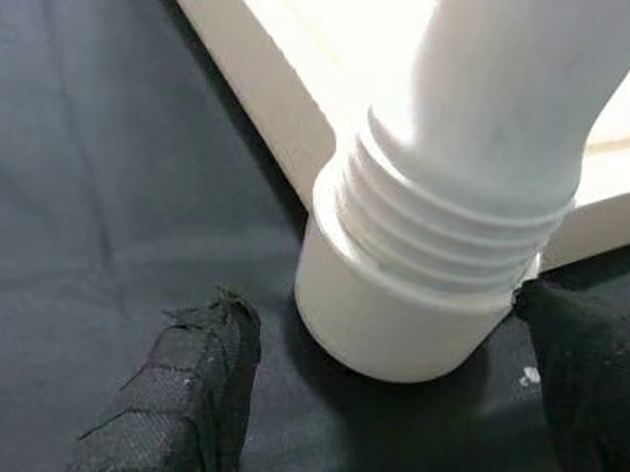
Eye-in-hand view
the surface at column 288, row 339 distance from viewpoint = 5.9 in.
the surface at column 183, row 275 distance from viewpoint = 6.2 in.
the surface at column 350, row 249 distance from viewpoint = 4.7 in.
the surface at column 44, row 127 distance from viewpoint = 7.4 in.
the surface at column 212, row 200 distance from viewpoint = 7.1 in.
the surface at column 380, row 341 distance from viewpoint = 5.0 in.
